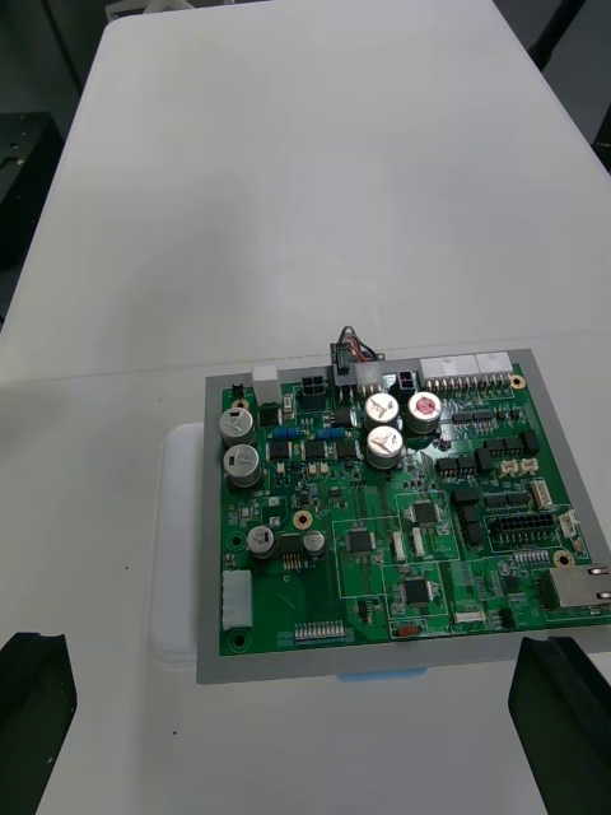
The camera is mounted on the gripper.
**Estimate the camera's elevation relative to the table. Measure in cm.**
roughly 38.0 cm

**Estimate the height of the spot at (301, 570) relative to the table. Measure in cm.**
roughly 14.5 cm

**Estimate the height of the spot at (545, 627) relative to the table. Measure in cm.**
roughly 14.4 cm

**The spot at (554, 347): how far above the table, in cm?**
roughly 0.0 cm

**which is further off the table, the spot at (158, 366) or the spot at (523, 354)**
the spot at (523, 354)

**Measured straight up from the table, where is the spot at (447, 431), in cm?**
roughly 14.8 cm

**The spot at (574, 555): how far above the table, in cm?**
roughly 14.5 cm

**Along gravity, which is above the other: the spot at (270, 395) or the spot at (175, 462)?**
the spot at (270, 395)

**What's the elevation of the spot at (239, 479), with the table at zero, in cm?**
roughly 15.8 cm

